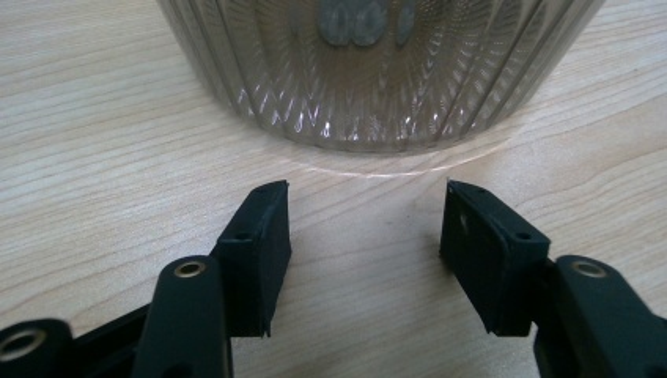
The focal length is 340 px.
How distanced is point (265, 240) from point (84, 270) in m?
0.072

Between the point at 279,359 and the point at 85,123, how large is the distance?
0.120 m

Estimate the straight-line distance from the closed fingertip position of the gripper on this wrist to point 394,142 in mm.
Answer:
28

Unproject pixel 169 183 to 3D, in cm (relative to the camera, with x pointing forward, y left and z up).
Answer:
(12.1, 5.8, 0.2)

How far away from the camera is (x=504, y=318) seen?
7.1cm

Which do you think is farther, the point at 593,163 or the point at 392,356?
the point at 593,163

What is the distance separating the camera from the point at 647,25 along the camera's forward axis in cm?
16.9

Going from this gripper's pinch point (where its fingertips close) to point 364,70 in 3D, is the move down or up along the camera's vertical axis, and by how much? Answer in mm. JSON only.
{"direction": "up", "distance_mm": 37}

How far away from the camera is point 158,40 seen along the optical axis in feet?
0.538

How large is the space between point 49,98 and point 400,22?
15.1 centimetres

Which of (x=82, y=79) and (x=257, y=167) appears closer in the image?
(x=257, y=167)

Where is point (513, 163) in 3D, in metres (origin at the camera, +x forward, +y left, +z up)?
(0.125, -0.067, 0.010)

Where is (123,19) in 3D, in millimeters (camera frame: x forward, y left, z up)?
(172, 107, 87)

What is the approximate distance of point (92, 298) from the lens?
10.0cm

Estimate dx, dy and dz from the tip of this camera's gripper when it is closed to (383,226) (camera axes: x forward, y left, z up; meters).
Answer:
(0.000, -0.006, -0.005)

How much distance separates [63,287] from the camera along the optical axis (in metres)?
0.102

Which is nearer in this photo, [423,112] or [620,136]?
[423,112]

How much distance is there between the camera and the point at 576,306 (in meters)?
0.055

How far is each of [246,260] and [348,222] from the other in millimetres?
51

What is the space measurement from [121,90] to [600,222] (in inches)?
7.51

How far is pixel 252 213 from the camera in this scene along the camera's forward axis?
0.079 metres

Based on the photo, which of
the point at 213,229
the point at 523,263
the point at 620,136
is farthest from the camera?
the point at 620,136

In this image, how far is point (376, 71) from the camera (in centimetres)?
8.6

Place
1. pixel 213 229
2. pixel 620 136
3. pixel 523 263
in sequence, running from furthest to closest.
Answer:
pixel 620 136 → pixel 213 229 → pixel 523 263

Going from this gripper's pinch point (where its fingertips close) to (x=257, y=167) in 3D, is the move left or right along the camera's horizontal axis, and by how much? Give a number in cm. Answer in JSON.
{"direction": "left", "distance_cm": 3.8}

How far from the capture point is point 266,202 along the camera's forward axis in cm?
8.4
